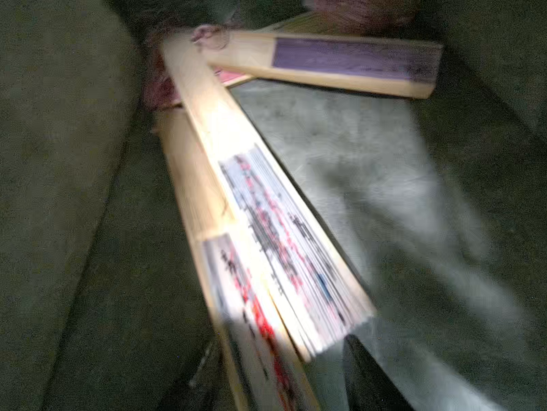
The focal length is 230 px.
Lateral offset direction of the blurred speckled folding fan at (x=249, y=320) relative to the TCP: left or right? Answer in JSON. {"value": "left"}
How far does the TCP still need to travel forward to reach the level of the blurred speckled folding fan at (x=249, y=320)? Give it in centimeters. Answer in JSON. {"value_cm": 0.6}
